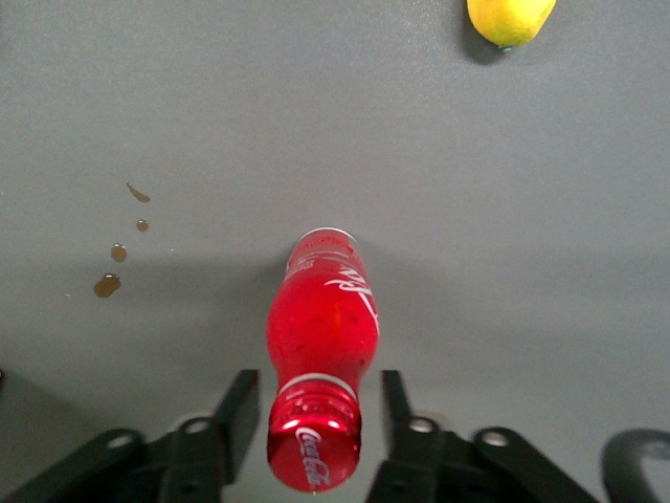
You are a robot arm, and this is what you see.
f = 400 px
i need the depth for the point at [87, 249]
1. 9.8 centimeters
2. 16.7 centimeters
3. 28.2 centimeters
3

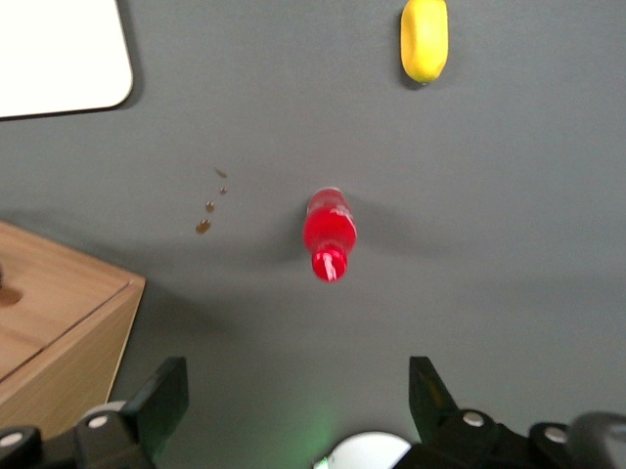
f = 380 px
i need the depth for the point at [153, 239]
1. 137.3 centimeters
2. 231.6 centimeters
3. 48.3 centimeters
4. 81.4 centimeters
3

